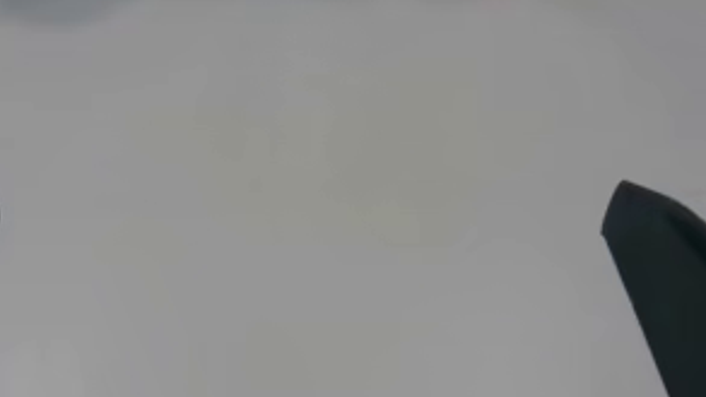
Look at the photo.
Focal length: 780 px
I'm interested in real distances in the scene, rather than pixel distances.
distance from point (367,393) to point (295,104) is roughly 17.6 cm
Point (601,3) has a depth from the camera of 50.5 cm.
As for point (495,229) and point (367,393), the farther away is point (495,229).
